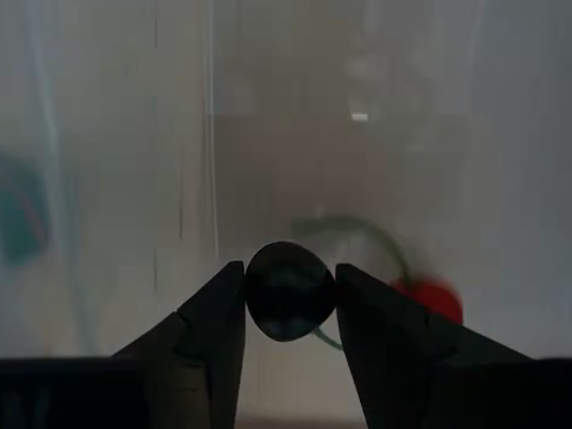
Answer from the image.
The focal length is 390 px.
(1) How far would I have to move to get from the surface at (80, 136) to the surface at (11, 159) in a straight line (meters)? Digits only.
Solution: 0.024
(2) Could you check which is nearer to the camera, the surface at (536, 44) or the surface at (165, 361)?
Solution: surface at (165, 361)
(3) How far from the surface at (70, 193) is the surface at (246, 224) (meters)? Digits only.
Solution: 0.056
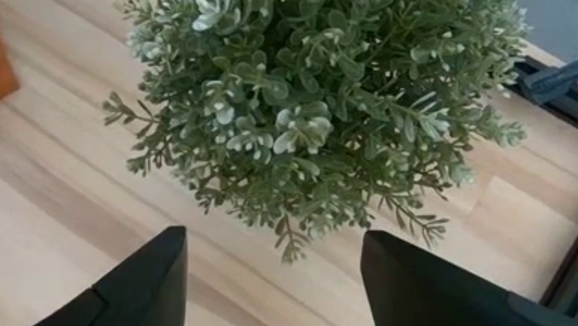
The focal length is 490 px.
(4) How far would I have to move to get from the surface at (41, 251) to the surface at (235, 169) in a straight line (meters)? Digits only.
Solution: 0.229
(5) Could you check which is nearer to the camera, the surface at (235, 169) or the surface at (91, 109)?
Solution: surface at (235, 169)
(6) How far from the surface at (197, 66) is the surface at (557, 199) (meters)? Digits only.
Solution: 0.308
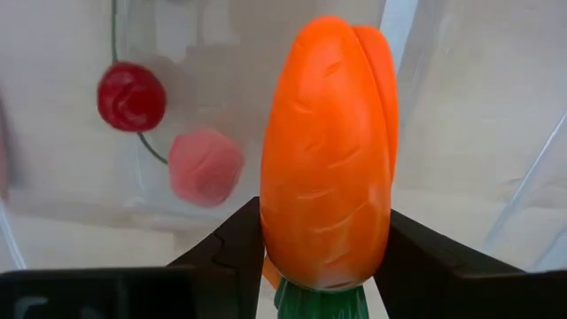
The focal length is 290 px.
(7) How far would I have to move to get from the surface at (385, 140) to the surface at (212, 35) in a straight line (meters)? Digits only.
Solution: 0.083
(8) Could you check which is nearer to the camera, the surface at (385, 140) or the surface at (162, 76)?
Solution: surface at (385, 140)
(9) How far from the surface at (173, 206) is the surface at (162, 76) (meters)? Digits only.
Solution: 0.067
